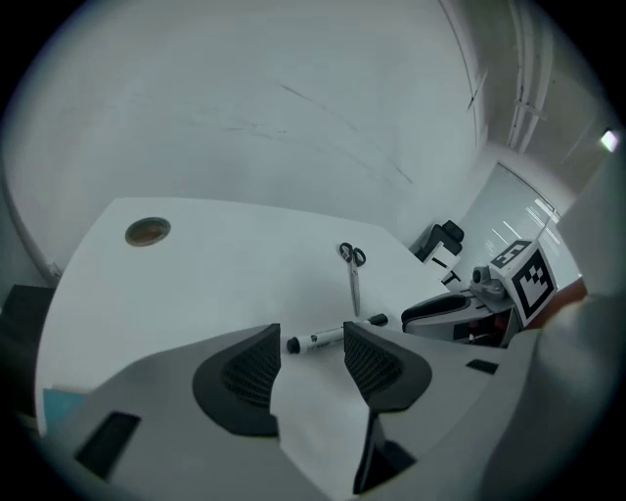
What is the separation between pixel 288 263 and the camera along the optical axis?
0.717 feet

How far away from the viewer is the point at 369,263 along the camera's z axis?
1.072ft

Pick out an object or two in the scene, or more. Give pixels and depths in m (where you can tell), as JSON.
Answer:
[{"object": "scissors", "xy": [354, 279], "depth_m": 0.252}, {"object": "blue notebook", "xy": [59, 403]}, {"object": "marker", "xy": [324, 340], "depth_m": 0.132}]

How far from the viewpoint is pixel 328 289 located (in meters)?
0.212

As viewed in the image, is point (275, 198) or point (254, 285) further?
point (275, 198)

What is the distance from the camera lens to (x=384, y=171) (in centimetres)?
70.7

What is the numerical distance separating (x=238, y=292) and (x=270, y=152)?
18.01 inches

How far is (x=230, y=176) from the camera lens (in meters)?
0.405

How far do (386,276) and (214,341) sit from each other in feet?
1.102

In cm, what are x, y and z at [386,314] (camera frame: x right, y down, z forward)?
(12.2, 10.5, 21.8)

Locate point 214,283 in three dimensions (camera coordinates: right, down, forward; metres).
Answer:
(-0.108, 0.036, 0.144)

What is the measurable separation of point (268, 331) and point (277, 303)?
7.4 cm

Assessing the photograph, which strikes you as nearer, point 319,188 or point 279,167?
point 279,167

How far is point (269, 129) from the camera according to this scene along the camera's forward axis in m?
0.368

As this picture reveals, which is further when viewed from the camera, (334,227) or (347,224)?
(347,224)

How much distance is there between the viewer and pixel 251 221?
10.32 inches

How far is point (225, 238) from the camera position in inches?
7.94

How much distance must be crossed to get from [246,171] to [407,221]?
4.437ft
